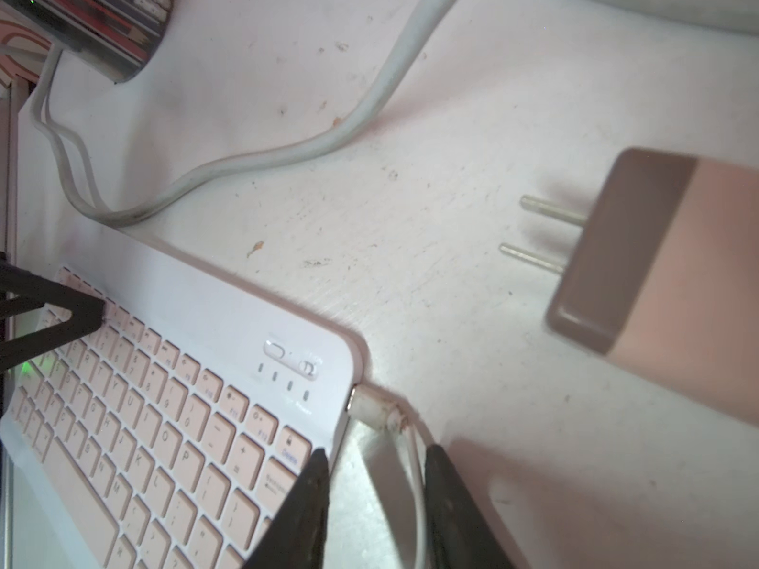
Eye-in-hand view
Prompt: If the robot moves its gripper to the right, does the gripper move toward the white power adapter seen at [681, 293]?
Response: yes

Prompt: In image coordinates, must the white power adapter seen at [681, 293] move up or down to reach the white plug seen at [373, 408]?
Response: down

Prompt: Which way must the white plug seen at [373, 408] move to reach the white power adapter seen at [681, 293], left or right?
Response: right

